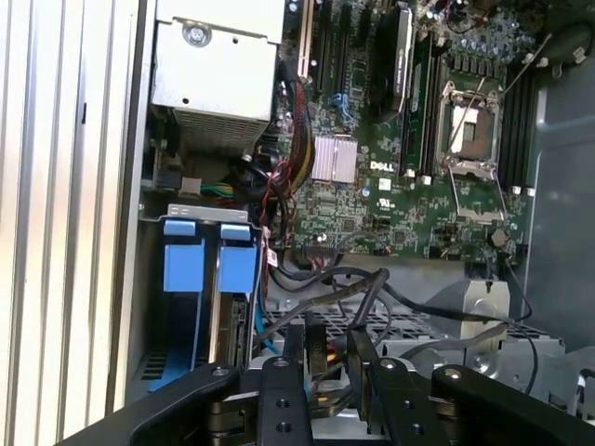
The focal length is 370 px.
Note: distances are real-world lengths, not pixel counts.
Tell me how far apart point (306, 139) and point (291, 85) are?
0.142ft

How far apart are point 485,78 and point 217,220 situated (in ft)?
1.208

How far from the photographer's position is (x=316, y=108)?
361mm

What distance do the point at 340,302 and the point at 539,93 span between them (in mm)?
341

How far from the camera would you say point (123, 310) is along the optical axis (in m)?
0.182

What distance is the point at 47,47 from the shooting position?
313 millimetres

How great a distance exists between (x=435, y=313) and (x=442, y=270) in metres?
0.090

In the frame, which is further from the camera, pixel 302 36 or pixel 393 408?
pixel 302 36

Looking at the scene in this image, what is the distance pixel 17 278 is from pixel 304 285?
252 millimetres

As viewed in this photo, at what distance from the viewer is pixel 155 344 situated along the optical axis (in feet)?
0.950

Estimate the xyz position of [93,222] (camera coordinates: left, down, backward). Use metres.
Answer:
(0.181, -0.005, -0.325)

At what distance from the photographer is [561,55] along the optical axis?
39.9cm

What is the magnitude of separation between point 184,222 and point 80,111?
0.673ft

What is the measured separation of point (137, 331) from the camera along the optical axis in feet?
0.745

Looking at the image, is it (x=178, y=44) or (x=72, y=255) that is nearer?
(x=178, y=44)

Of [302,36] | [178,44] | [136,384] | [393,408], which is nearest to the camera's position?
[393,408]

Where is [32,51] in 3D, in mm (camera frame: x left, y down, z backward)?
(225, -150, -309)

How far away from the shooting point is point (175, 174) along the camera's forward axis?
220mm

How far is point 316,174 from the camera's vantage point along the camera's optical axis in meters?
0.359

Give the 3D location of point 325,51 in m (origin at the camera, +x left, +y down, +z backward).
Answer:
(-0.028, -0.171, -0.355)

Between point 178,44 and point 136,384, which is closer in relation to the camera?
point 178,44

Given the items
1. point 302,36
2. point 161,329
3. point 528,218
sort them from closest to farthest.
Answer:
point 161,329, point 302,36, point 528,218

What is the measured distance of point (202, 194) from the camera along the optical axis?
265 millimetres
